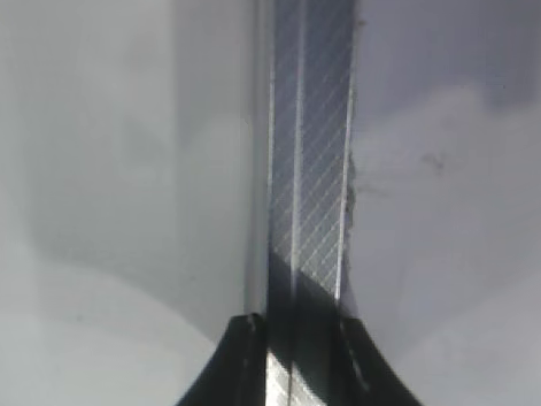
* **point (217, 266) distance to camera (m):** 0.114
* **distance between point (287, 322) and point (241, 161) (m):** 0.034
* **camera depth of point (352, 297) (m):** 0.115
